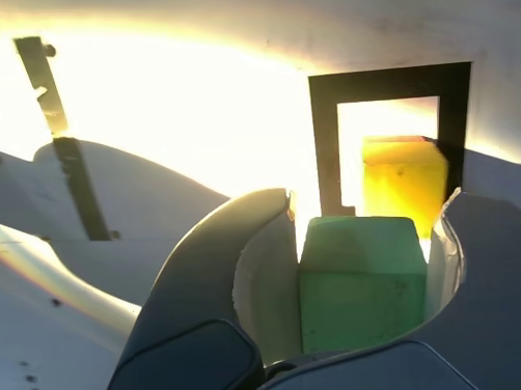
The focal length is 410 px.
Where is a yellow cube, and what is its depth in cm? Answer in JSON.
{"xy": [404, 177], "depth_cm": 19.0}
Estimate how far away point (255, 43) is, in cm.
24.6
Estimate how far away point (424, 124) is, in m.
0.255
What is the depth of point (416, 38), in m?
0.235
